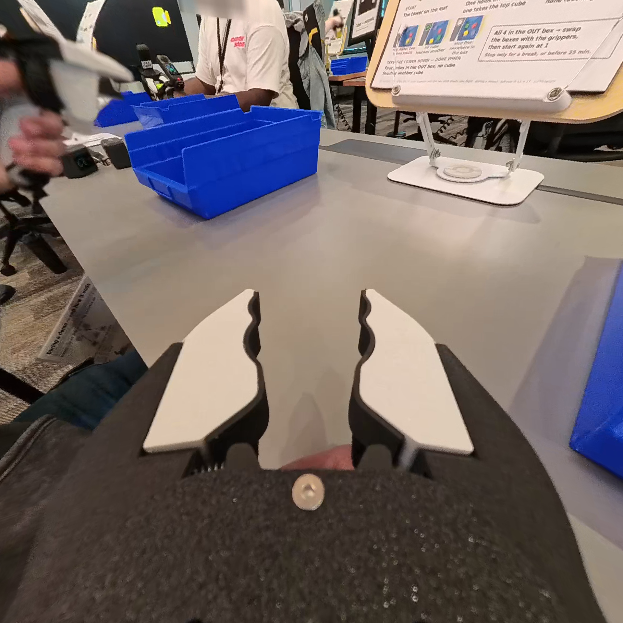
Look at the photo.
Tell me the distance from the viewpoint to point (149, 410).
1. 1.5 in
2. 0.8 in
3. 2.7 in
3
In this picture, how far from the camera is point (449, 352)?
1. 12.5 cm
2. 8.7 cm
2
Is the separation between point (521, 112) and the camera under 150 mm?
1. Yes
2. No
2
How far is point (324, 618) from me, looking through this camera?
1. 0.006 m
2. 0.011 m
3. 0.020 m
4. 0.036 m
4
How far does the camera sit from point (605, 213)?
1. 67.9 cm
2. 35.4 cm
2
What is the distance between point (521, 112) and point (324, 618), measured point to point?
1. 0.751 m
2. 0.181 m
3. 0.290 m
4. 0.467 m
4
